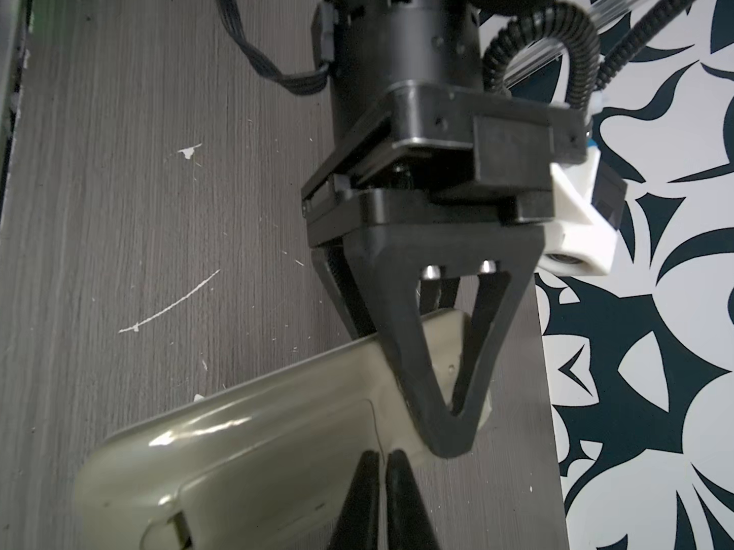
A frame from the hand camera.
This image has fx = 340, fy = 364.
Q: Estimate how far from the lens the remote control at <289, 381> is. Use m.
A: 0.104 m
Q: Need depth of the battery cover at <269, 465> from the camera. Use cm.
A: 9.8 cm
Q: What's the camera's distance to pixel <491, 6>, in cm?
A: 10.6 cm
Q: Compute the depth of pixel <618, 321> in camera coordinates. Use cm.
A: 57.0 cm
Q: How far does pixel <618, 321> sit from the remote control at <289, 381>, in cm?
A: 65.7 cm
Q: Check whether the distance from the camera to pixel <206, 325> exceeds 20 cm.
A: Yes
